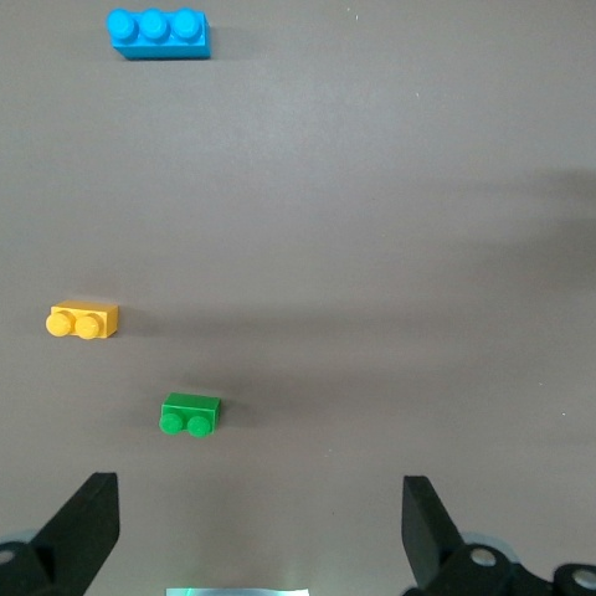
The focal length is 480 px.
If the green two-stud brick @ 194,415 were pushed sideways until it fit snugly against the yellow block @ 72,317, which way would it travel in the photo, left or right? left
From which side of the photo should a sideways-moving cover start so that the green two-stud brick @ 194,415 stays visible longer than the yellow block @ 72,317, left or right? left
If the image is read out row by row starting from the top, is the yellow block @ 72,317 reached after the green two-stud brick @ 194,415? no
